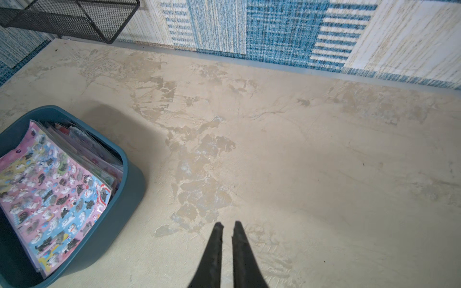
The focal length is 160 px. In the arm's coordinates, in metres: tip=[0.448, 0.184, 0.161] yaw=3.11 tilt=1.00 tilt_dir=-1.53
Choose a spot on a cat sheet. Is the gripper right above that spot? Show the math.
Cat sheet: pixel (55, 197)
Going straight down, the gripper lands at: (239, 241)
Offset right in the image ≈ -0.245 m
Offset up in the image ≈ 0.044 m
Image right, in the arm's axes = (cos(yaw), sin(yaw)) = (cos(3.11), sin(3.11)) = (-1.000, 0.032)
Image up, in the arm's axes = (-sin(yaw), cos(yaw)) = (-0.032, -1.000)
Move = offset right × image right + offset up × image up = -0.245 × (-1.000, 0.032) + 0.044 × (-0.032, -1.000) = (0.244, -0.052) m
Goal = tip + move = (0.448, 0.184) + (0.244, -0.052) = (0.692, 0.132) m
Distance to move = √(0.244² + (-0.052)²) = 0.249 m
Lined up (within 0.02 m)? 0.249 ≥ 0.02, so no
